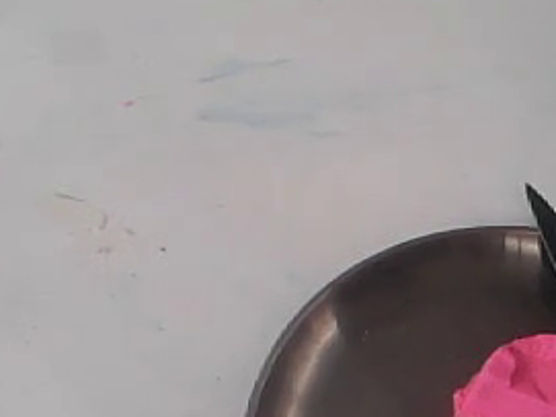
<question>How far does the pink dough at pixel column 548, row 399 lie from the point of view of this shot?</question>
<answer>0.417 m</answer>
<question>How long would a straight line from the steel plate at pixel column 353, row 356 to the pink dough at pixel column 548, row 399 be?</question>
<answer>0.089 m</answer>
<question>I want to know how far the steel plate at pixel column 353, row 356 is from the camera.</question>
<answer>0.456 m</answer>
